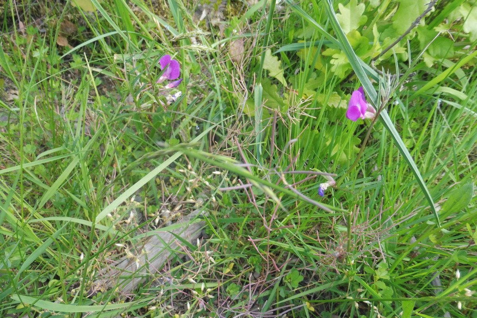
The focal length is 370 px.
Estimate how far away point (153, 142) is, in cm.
35.2
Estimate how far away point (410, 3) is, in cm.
33.0
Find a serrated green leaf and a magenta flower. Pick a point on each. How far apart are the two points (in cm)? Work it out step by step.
Serrated green leaf: at (274, 67), depth ~ 34.7 cm
Magenta flower: at (359, 107), depth ~ 25.8 cm
Offset across the image ~ 7.1 cm
Depth offset = 34.7 - 25.8 = 8.9 cm
Distance = sqrt(offset across the image**2 + depth offset**2) = sqrt(7.1**2 + 8.9**2) = 11.4 cm
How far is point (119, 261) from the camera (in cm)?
30.0
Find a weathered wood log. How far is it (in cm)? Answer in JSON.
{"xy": [148, 256], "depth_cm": 30.5}
